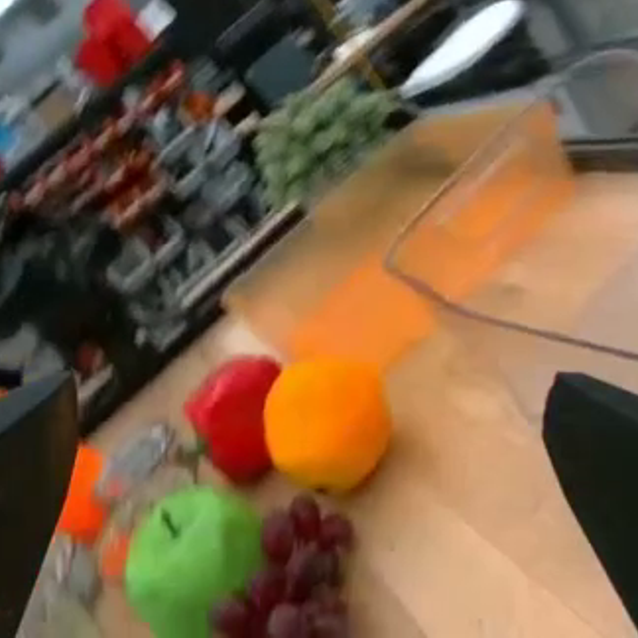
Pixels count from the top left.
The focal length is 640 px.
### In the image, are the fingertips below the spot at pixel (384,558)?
No.

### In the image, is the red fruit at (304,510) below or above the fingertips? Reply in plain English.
The red fruit at (304,510) appears below the fingertips in the image.

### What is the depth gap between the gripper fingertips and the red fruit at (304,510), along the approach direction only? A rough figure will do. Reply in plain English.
The remaining forward travel before the fingers are even with the red fruit at (304,510) is 17 centimetres.

